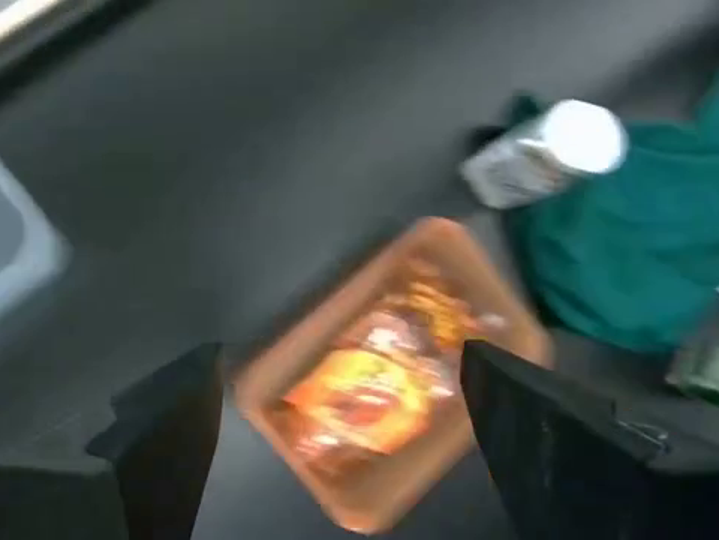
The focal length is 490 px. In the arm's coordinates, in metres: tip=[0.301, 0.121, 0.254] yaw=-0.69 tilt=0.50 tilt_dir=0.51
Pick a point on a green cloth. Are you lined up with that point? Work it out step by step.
Green cloth: pixel (658, 230)
Where the gripper would land: (247, 338)
Offset right in the image ≈ 0.326 m
Offset up in the image ≈ 0.085 m
Image right, in the arm's axes = (cos(yaw), sin(yaw)) = (cos(-0.69), sin(-0.69)) = (0.771, -0.637)
Image up, in the arm's axes = (-sin(yaw), cos(yaw)) = (0.637, 0.771)
Move = offset right × image right + offset up × image up = 0.326 × (0.771, -0.637) + 0.085 × (0.637, 0.771) = (0.305, -0.142) m
New position = tip + move = (0.301, 0.121) + (0.305, -0.142) = (0.606, -0.021) m
Length of the move = √(0.305² + (-0.142)²) = 0.336 m
Lined up (within 0.02 m)? 0.336 ≥ 0.02, so no
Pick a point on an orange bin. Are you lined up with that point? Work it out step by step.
Orange bin: pixel (367, 500)
Where the gripper would land: (247, 338)
Offset right in the image ≈ 0.078 m
Offset up in the image ≈ -0.108 m
Image right, in the arm's axes = (cos(yaw), sin(yaw)) = (cos(-0.69), sin(-0.69)) = (0.771, -0.637)
Image up, in the arm's axes = (-sin(yaw), cos(yaw)) = (0.637, 0.771)
Move = offset right × image right + offset up × image up = 0.078 × (0.771, -0.637) + (-0.108) × (0.637, 0.771) = (-0.009, -0.133) m
New position = tip + move = (0.301, 0.121) + (-0.009, -0.133) = (0.292, -0.012) m
Length of the move = √((-0.009)² + (-0.133)²) = 0.133 m
Lined up (within 0.02 m)? 0.133 ≥ 0.02, so no
